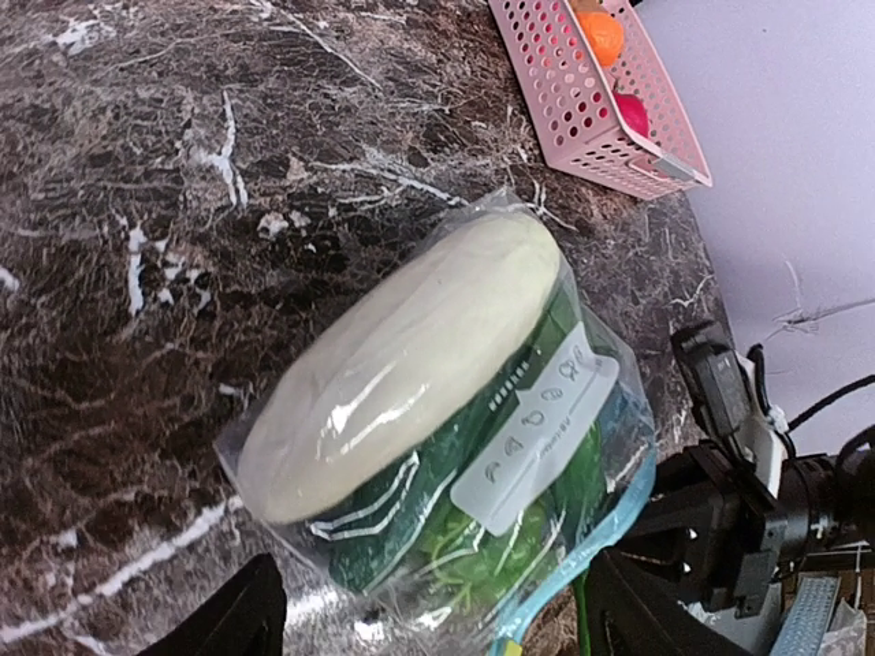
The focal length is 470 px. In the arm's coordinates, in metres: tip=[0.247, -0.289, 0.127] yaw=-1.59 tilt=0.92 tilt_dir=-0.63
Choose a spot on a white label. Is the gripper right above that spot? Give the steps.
White label: at (536, 443)
Where the gripper would land: (296, 531)
Error right in the image ≈ 0.087 m
Error up in the image ≈ 0.034 m
Image right, in the arm's axes = (cos(yaw), sin(yaw)) = (cos(-1.59), sin(-1.59)) = (-0.019, -1.000)
Image up, in the arm's axes = (-sin(yaw), cos(yaw)) = (1.000, -0.019)
Move = error right × image right + error up × image up = 0.087 × (-0.019, -1.000) + 0.034 × (1.000, -0.019) = (0.032, -0.088) m
Goal = tip + move = (0.247, -0.289) + (0.032, -0.088) = (0.279, -0.377) m
Distance to move = √(0.032² + (-0.088)²) = 0.094 m
Lined up (within 0.02 m)? 0.094 ≥ 0.02, so no
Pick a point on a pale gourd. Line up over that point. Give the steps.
Pale gourd: at (417, 347)
Where the gripper would land: (296, 531)
Error right in the image ≈ 0.034 m
Error up in the image ≈ 0.070 m
Image right, in the arm's axes = (cos(yaw), sin(yaw)) = (cos(-1.59), sin(-1.59)) = (-0.019, -1.000)
Image up, in the arm's axes = (-sin(yaw), cos(yaw)) = (1.000, -0.019)
Move = error right × image right + error up × image up = 0.034 × (-0.019, -1.000) + 0.070 × (1.000, -0.019) = (0.069, -0.035) m
Goal = tip + move = (0.247, -0.289) + (0.069, -0.035) = (0.316, -0.324) m
Distance to move = √(0.069² + (-0.035)²) = 0.077 m
Already lined up (within 0.02 m)? 0.077 ≥ 0.02, so no
